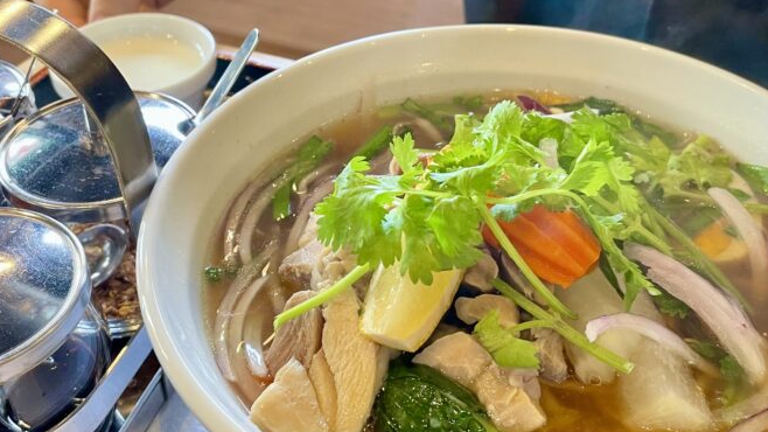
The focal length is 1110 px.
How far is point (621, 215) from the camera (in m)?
0.324
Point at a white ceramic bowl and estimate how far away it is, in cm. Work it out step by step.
Position in the image: (154, 53)
Opposite edges: (82, 32), (214, 62)
Span in the image = sqrt((214 - 82)^2 + (62 - 32)^2) = 135 px
Physical span ≈ 5.7 cm
Depth = focal length * physical span / span in the image = 1110 * 5.7 / 135 = 46.9 cm
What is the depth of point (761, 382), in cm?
32.2
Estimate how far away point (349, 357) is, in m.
0.304
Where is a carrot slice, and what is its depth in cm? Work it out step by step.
Position in the image: (552, 243)
Opposite edges: (484, 228), (597, 260)
Span in the image = sqrt((597 - 484)^2 + (260 - 228)^2) = 117 px
Physical span ≈ 3.3 cm
Depth = focal length * physical span / span in the image = 1110 * 3.3 / 117 = 31.3 cm
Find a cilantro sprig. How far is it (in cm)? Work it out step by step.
Position in the image: (511, 187)
Opposite edges: (318, 220), (727, 180)
Span in the image = sqrt((727 - 318)^2 + (220 - 180)^2) = 411 px
Physical span ≈ 11.6 cm
Depth = focal length * physical span / span in the image = 1110 * 11.6 / 411 = 31.3 cm
